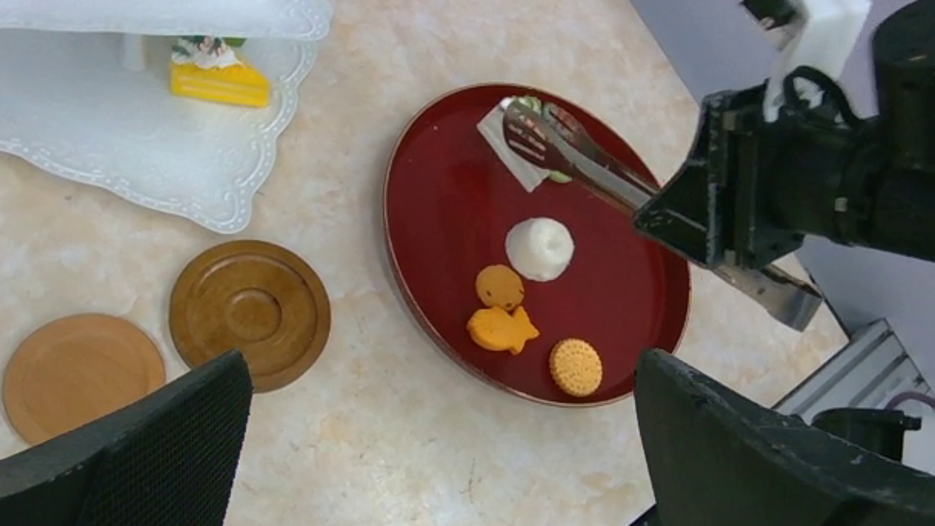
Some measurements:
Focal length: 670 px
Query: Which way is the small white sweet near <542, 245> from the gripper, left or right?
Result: right
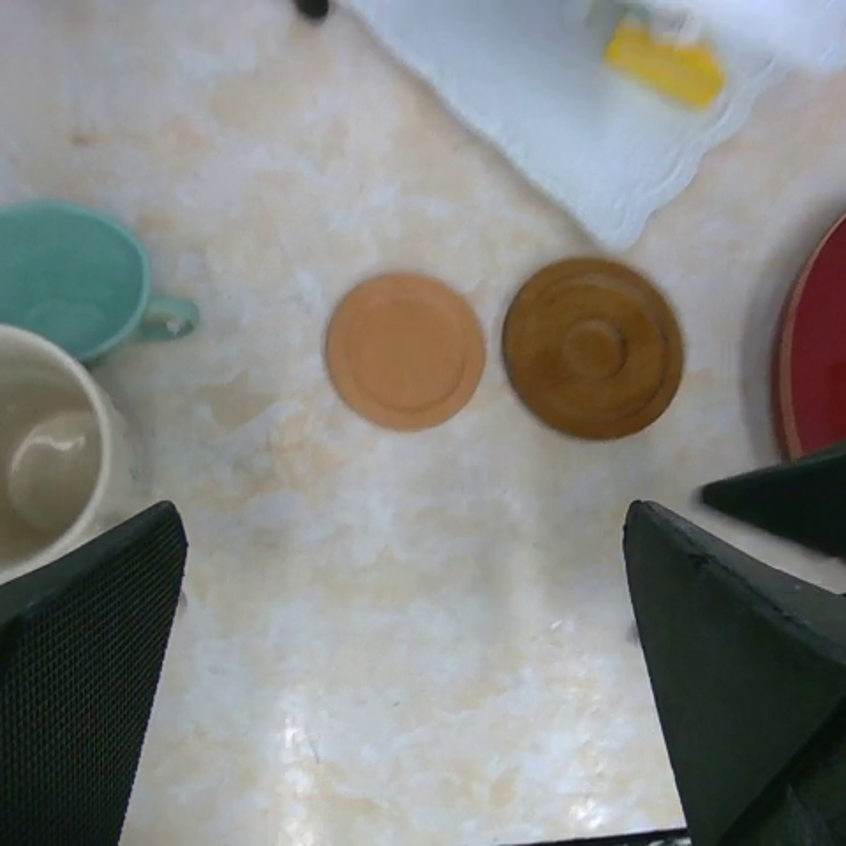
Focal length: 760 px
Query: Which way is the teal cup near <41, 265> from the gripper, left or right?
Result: left
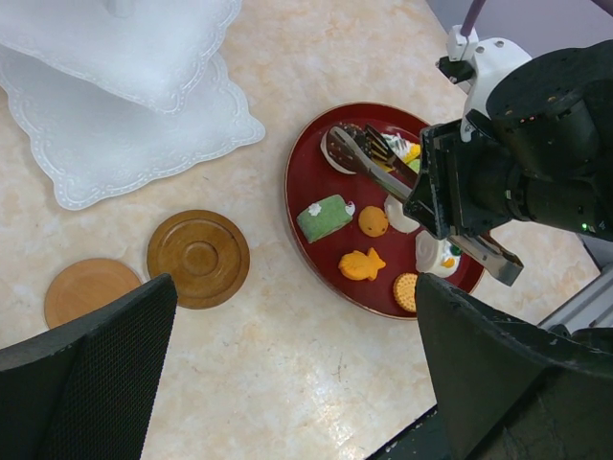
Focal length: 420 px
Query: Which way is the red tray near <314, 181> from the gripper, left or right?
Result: right
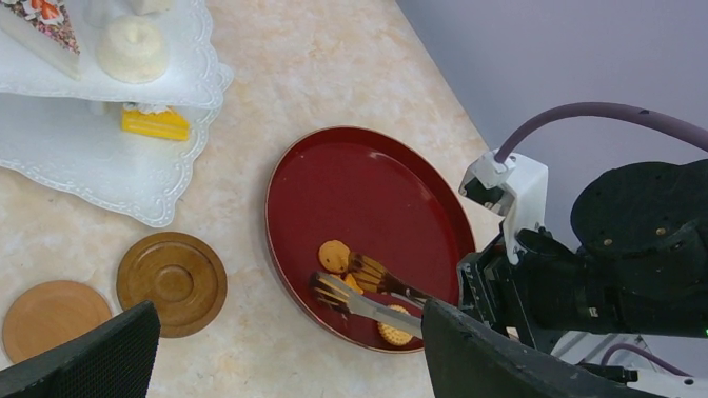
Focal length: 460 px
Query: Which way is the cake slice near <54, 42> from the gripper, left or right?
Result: left
